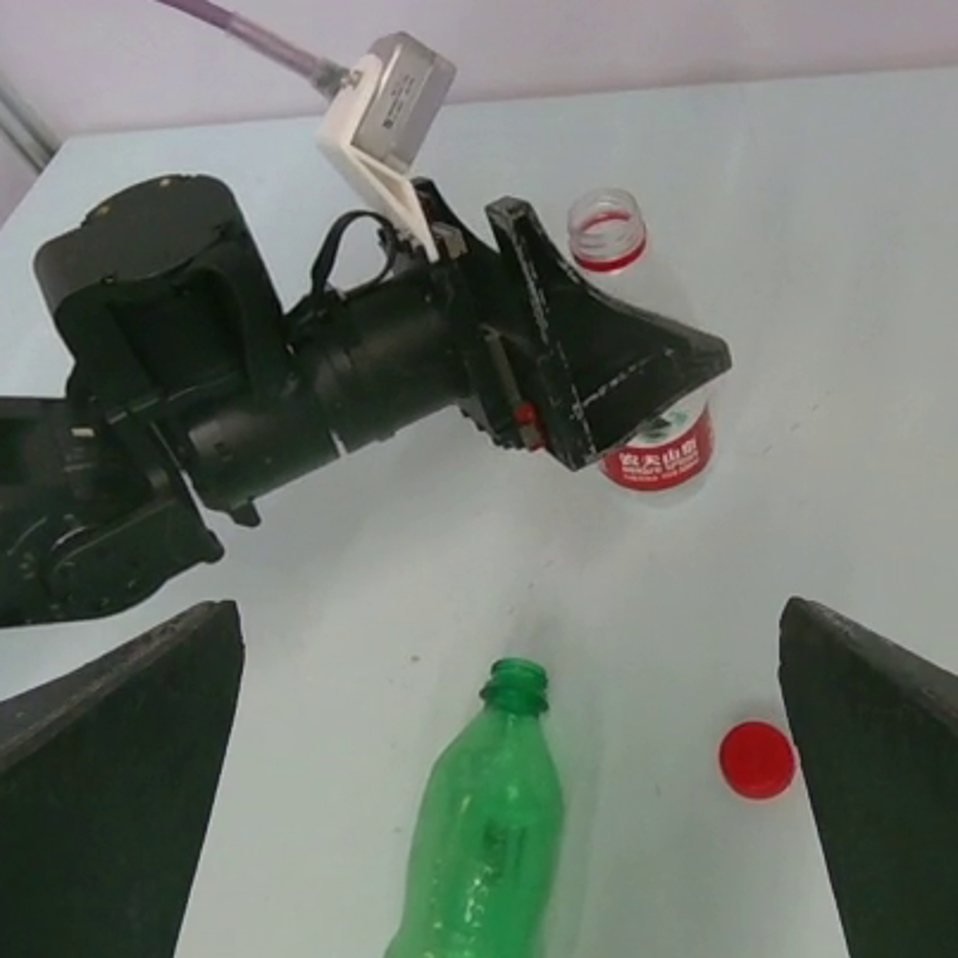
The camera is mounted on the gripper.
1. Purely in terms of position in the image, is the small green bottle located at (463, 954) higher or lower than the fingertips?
lower
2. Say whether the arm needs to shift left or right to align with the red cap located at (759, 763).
right
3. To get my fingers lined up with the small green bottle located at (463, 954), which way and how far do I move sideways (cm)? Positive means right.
-1.8
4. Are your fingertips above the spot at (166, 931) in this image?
yes
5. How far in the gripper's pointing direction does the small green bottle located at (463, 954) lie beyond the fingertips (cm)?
1.3
